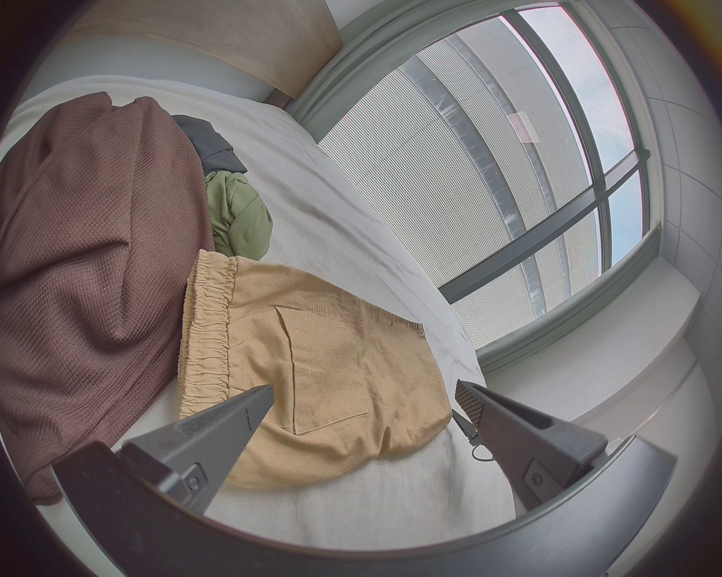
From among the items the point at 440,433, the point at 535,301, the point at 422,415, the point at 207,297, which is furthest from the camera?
the point at 535,301

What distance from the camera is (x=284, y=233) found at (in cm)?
29.7

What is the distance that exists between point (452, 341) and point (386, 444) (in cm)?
74.4

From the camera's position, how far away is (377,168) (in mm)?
1007

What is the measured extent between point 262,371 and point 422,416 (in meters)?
0.259

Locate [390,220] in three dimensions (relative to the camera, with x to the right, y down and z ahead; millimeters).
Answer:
(199, -435, 1186)

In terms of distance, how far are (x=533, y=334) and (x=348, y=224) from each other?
1.883m

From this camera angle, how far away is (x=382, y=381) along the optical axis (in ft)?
0.882

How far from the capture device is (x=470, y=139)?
823mm

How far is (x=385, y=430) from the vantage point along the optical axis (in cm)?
20.1

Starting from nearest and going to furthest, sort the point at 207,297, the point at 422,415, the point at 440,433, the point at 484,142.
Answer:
the point at 207,297 < the point at 422,415 < the point at 440,433 < the point at 484,142

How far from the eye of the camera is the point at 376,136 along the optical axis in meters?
0.903

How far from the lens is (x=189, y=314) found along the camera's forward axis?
0.392ft

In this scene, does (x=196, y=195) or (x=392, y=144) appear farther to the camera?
(x=392, y=144)

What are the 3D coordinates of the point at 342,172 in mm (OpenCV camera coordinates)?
(-88, -614, 933)

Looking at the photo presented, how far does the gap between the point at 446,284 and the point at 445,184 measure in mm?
732

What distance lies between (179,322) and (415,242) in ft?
4.264

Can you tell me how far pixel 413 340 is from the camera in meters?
0.446

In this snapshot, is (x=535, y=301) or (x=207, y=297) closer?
(x=207, y=297)

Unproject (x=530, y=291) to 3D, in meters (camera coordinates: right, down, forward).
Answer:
(1.373, 0.021, 1.238)

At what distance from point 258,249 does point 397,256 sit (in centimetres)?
66.8

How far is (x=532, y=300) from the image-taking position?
1.275 m

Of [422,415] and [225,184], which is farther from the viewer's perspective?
[422,415]
